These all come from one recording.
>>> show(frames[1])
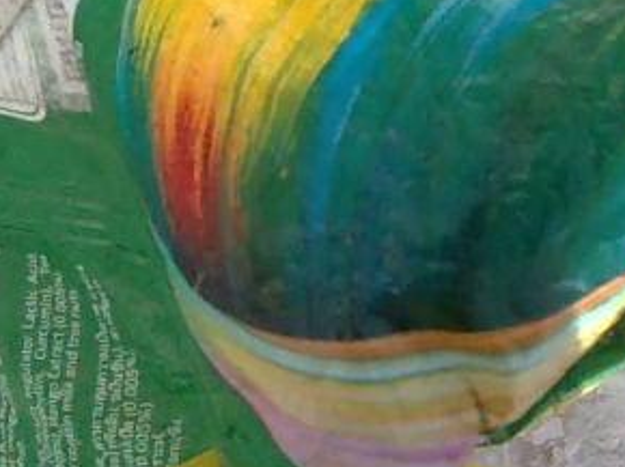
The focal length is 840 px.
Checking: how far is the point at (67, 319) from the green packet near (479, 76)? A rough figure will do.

6 cm

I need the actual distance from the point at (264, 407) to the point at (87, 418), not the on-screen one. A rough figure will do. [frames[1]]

4 cm

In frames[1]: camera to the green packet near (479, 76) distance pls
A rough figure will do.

6 cm

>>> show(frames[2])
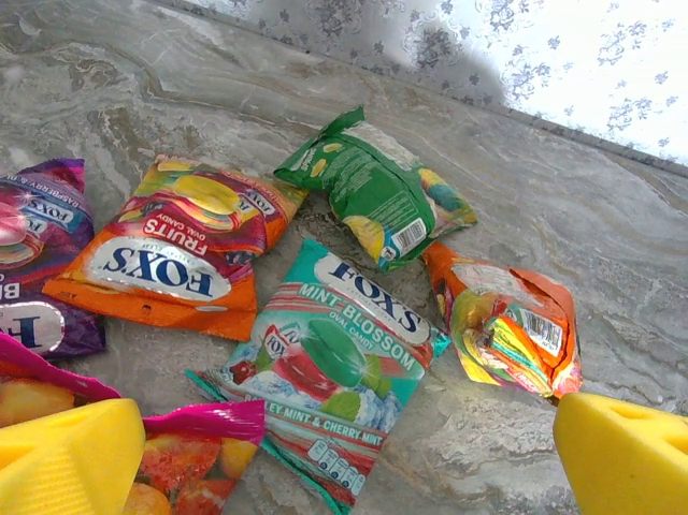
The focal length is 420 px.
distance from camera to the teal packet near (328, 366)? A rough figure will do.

26 cm

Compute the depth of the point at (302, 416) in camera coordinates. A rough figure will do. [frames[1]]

6 cm

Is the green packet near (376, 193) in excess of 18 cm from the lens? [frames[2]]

yes

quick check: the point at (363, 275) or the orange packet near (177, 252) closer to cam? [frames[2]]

the orange packet near (177, 252)

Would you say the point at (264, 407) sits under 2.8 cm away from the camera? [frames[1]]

no

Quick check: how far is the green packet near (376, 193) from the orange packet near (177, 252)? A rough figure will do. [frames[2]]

15 cm

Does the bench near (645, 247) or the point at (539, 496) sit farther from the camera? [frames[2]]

the bench near (645, 247)

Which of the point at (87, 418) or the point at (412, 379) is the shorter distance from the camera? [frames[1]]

the point at (412, 379)

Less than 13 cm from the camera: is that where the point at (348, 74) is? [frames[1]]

yes

